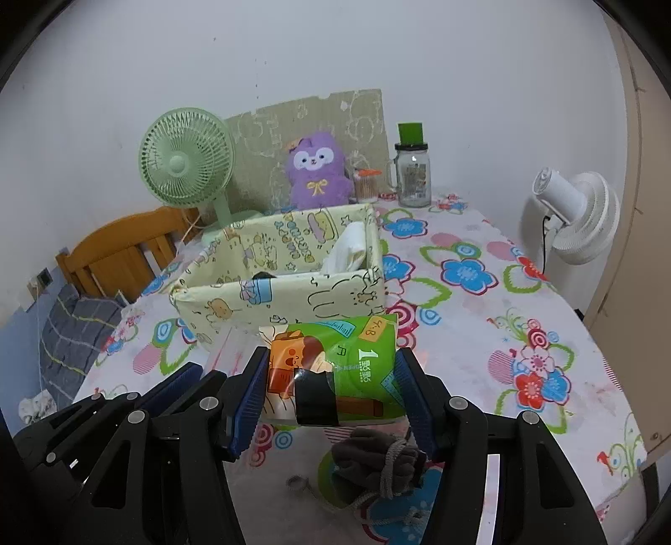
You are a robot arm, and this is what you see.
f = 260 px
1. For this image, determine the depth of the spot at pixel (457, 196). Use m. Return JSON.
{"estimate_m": 0.556}
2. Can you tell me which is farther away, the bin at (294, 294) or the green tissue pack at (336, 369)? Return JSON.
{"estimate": "bin"}
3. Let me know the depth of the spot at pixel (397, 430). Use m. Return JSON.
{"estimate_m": 0.173}
